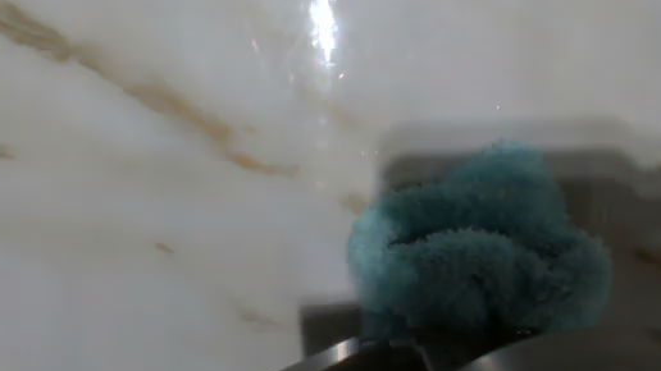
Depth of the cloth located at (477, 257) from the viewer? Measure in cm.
around 14.7 centimetres
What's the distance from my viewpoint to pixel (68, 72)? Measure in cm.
around 22.7 centimetres
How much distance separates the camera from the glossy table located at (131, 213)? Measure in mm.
around 235 millimetres
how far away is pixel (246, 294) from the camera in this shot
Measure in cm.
around 23.9 centimetres
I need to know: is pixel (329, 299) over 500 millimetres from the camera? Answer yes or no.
no
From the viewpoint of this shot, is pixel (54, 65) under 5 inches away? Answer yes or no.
no
